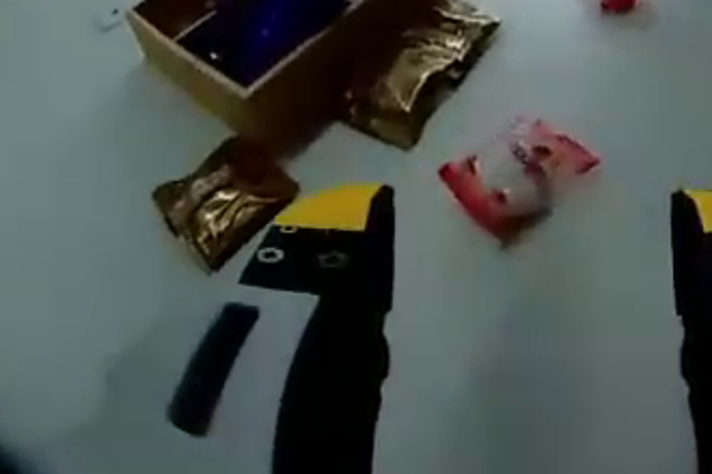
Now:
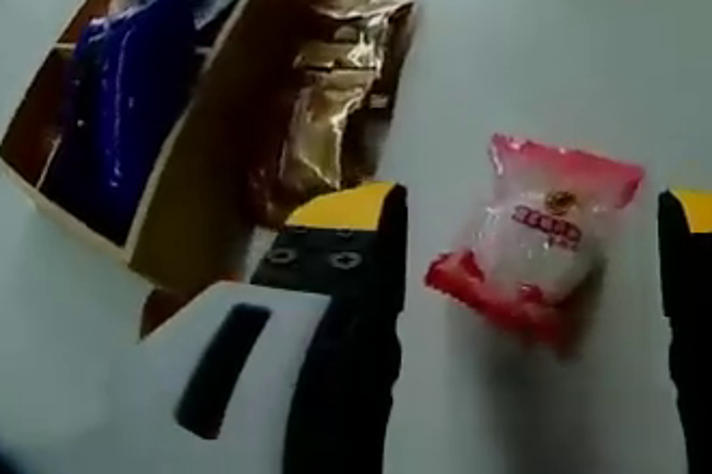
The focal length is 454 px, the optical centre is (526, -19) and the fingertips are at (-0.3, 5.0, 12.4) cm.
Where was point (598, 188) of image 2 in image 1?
[568, 157]
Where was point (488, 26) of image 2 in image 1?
[546, 54]
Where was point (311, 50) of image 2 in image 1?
[420, 29]
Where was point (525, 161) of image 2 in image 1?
[531, 127]
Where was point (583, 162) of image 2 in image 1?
[566, 143]
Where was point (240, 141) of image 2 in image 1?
[348, 66]
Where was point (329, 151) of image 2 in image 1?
[409, 90]
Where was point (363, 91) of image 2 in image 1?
[447, 63]
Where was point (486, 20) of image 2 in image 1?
[546, 49]
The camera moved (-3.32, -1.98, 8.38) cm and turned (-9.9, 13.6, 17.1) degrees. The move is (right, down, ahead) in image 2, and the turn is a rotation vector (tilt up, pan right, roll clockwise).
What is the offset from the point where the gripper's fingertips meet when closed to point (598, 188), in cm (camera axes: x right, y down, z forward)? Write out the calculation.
Match in image 1: (568, 157)
Lens distortion: significant, but it mostly cancels in the depth
Corrected for the turn = (568, 157) rotated by (9.9, -13.6, -17.1) degrees = (498, 69)
Disparity in y = 69 − 188 = -119 px
Pixels from centre = 69 − (-19) = 88 px
Depth = (focal length × move down − pixels from centre × move ahead) / disparity = (454 × (-1.98) − 88 × 8.38) / (-119) = (-898.92 − 737.44) / (-119) = -1636.36 / (-119) = 13.8 cm
Right of the camera ≈ 2.4 cm
Down from the camera ≈ 6.9 cm
From the fingertips = (right, down, depth) − fingertips = (2.4, 6.9, 13.8) − (-0.3, 5.0, 12.4) = (2.7, 1.9, 1.4) cm
Between the fingers? no
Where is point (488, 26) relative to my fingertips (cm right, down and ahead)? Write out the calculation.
Match in image 1: (546, 54)
Lens distortion: small
Corrected for the turn = (546, 54) rotated by (9.9, -13.6, -17.1) degrees = (448, -17)
Disparity in y = -17 − 26 = -43 px
Pixels from centre = -17 − (-19) = 2 px
Depth = (focal length × move down − pixels from centre × move ahead) / disparity = (454 × (-1.98) − 2 × 8.38) / (-43) = (-898.92 − 16.76) / (-43) = -915.68 / (-43) = 21.3 cm
Right of the camera = (x − centre x) × depth / focal length = (488 − 526) × 21.3 / 454 = -1.8 cm
Down from the camera = (y − centre y) × depth / focal length = (26 − (-19)) × 21.3 / 454 = 2.1 cm
From the fingertips = (right, down, depth) − fingertips = (-1.8, 2.1, 21.3) − (-0.3, 5.0, 12.4) = (-1.5, -2.9, 8.9) cm
Between the fingers? no
